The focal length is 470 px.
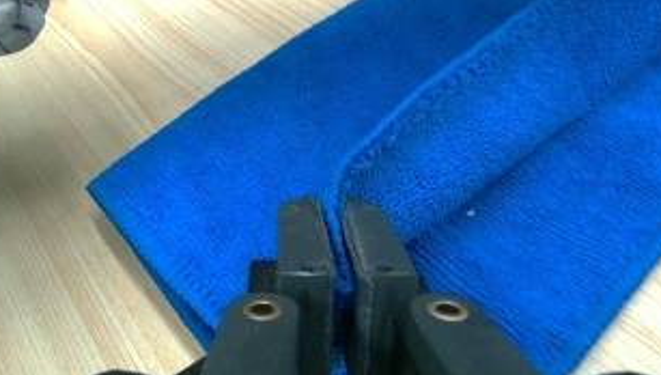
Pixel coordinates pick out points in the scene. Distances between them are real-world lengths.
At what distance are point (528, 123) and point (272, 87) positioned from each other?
0.317 feet

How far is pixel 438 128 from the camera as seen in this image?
136mm

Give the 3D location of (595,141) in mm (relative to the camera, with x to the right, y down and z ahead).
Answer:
(92, -16, 174)

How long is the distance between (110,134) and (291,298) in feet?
0.517

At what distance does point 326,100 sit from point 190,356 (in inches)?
4.23

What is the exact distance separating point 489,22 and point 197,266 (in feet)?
0.525

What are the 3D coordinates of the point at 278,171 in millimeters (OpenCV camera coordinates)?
(-19, -6, 165)

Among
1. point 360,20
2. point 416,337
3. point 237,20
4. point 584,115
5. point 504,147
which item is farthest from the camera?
point 237,20

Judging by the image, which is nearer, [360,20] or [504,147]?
[504,147]

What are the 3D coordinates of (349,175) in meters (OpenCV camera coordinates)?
(0.005, -0.003, 0.121)

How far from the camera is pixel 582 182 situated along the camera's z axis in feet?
0.533

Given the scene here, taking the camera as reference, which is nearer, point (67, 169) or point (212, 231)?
point (212, 231)

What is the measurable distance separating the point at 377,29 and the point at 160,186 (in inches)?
4.64

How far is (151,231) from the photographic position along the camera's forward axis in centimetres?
14.6

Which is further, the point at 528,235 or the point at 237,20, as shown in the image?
the point at 237,20

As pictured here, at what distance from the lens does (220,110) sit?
185 mm

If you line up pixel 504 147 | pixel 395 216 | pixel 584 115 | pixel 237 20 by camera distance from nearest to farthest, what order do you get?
1. pixel 395 216
2. pixel 504 147
3. pixel 584 115
4. pixel 237 20

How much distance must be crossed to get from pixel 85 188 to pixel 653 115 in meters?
0.216

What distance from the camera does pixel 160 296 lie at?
153 mm

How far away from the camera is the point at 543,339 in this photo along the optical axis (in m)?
0.118

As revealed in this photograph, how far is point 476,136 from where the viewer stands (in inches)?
5.65

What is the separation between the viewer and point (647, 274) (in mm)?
146

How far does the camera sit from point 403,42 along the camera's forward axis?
20.6 centimetres
